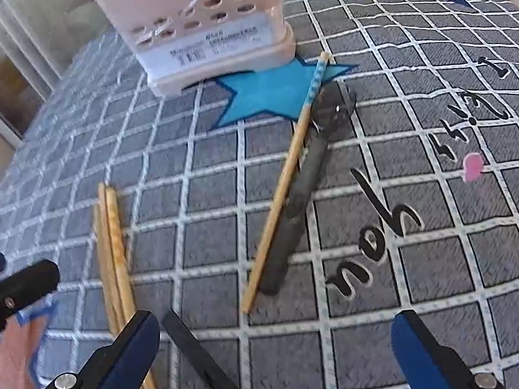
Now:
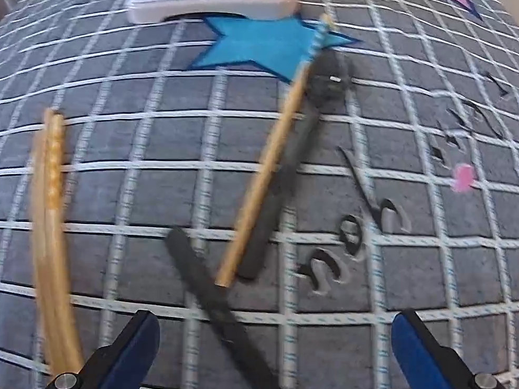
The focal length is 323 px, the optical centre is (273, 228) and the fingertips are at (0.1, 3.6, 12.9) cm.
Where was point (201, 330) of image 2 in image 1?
[252, 345]
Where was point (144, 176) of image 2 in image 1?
[192, 227]
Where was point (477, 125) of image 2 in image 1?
[479, 112]
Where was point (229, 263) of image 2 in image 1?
[251, 287]
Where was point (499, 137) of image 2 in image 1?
[503, 116]
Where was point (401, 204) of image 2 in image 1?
[415, 206]
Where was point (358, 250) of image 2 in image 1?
[380, 254]
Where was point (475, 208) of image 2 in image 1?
[489, 191]
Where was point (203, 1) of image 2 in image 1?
[212, 66]
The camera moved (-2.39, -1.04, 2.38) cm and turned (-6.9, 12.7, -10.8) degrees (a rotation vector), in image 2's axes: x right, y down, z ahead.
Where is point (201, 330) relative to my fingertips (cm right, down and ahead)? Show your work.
Match in image 1: (252, 345)
Lens distortion: small
Corrected for the turn = (252, 345) rotated by (6.9, -12.7, 10.8) degrees = (162, 294)
Shift in x = 162 − 201 = -39 px
Pixels from centre = 162 − 273 = -111 px
Depth = (focal length × move right − pixels from centre × move ahead) / shift = (323 × (-2.39) − (-111) × 2.38) / (-39) = (-771.97 − (-264.18)) / (-39) = -507.79 / (-39) = 13.0 cm
Right of the camera ≈ -3.0 cm
Down from the camera ≈ 4.3 cm
Offset = (right, down, depth) − fingertips = (-3.0, 4.3, 13.0) − (0.1, 3.6, 12.9) = (-3.1, 0.7, 0.1) cm
Is that point where the fingertips would close? maybe
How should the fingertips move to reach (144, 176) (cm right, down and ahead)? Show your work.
Match in image 1: (192, 227)
Lens distortion: too large to triangulate
Estimated depth ≈ 16.7 cm
Right of the camera ≈ -7.1 cm
Down from the camera ≈ -2.9 cm
Offset = (right, down, depth) − fingertips = (-7.1, -2.9, 16.7) − (0.1, 3.6, 12.9) = (-7.2, -6.5, 3.8) cm
Is that point where the fingertips would close? no
